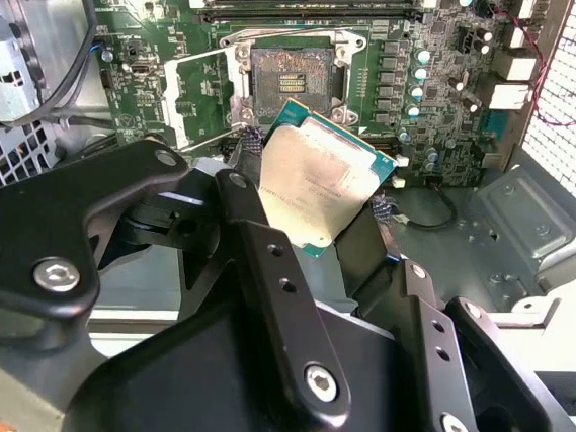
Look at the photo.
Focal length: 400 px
**Calculate the distance from point x=422, y=347 to the cpu at x=315, y=191. A rough figure will do.**
~8 cm.

**Calculate the distance from point x=233, y=165 to point x=524, y=8. A rough figure will do.**
~24 cm.

**Calculate the distance from point x=145, y=33 to point x=360, y=118. A rough figure will do.**
~17 cm.

**Calculate the distance from point x=575, y=33 to point x=311, y=16. A rough figure will do.**
~16 cm.

**Depth comparison between the cpu at x=315, y=191 and point x=311, y=16: which is farther?**
Point x=311, y=16.

